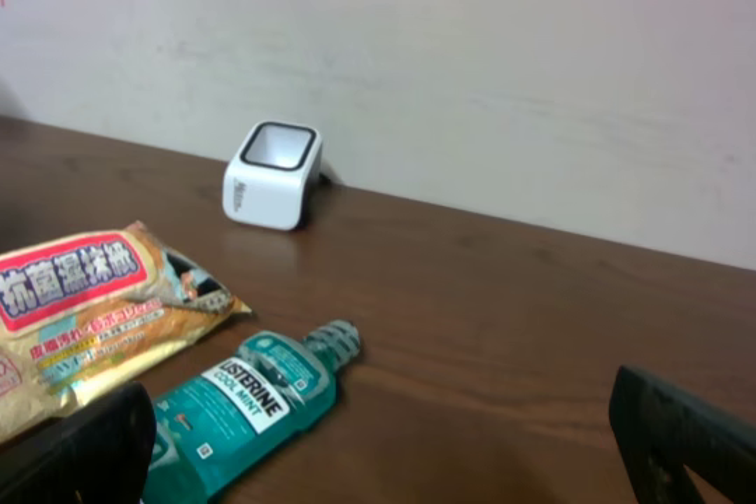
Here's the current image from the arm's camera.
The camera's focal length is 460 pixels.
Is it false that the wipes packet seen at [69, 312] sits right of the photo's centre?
yes
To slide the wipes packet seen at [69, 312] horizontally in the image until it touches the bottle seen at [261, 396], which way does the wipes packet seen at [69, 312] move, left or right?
right
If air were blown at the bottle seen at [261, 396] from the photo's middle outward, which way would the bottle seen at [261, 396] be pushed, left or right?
left
